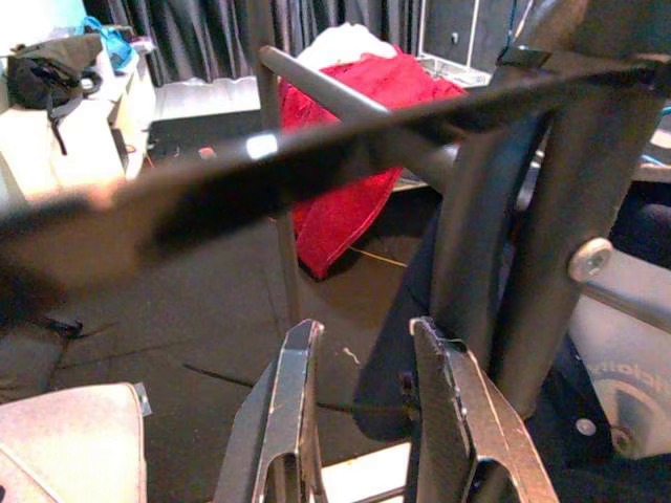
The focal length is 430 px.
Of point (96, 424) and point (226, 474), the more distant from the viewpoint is point (96, 424).
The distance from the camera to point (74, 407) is 0.648 metres.
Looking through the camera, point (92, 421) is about 0.630 metres away.
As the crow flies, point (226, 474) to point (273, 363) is 0.024 metres.
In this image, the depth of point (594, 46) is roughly 0.078 metres.
